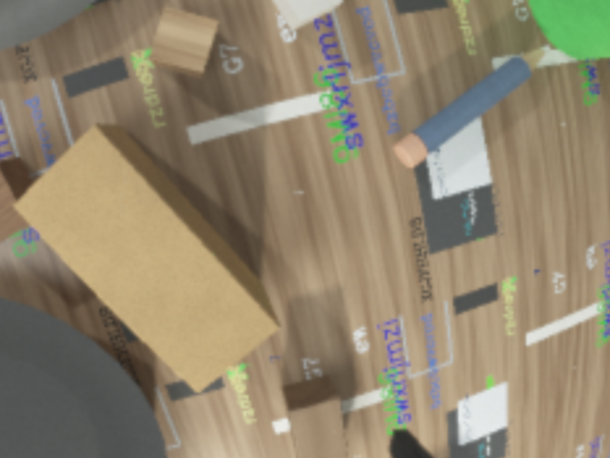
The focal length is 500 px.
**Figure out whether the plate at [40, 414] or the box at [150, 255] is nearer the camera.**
the box

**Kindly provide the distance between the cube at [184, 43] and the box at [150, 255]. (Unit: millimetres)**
~98 mm

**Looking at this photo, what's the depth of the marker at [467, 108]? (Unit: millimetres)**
~258 mm

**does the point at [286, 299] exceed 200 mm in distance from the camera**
yes

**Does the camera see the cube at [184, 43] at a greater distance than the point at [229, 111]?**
no

